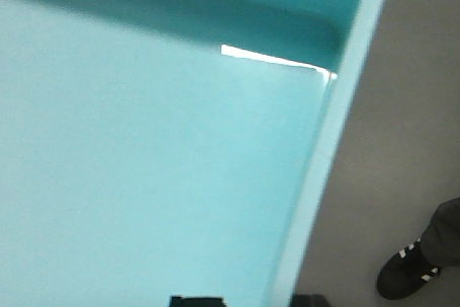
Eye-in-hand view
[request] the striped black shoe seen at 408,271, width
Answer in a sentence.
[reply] It measures about 0.14 meters.
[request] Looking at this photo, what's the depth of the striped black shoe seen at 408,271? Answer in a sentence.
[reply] The striped black shoe seen at 408,271 sits about 1.23 meters away.
